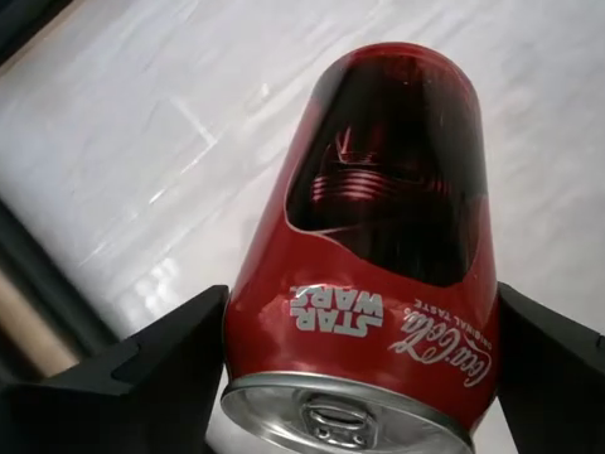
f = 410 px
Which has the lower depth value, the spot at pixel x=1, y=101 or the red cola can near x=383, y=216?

the red cola can near x=383, y=216

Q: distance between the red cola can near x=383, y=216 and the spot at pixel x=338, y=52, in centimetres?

approximately 18.0 cm

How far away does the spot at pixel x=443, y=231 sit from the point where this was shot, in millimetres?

approximately 87 mm

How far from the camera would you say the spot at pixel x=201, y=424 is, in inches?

approximately 3.4 in

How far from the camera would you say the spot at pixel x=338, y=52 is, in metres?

approximately 0.238 m

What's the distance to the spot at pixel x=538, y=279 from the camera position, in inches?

approximately 9.6 in

